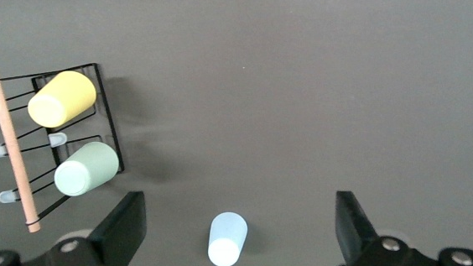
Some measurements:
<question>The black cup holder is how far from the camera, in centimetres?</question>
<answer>65.8 centimetres</answer>
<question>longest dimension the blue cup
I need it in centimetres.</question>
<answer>10.3 centimetres</answer>
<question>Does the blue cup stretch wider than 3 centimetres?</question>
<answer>yes</answer>
